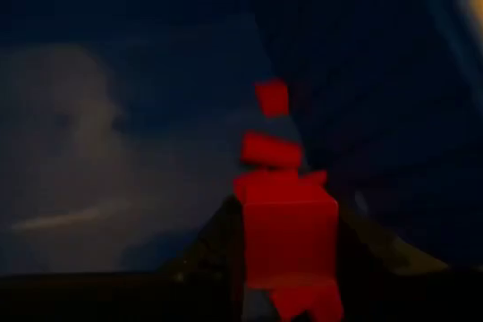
Query: The red block @ <267, 151>: how wide in inches?
Result: Just about 1.1 in.
Query: How much does the red block @ <267, 151> measure along its longest side in inches?
Result: I'd say 2.5 in.
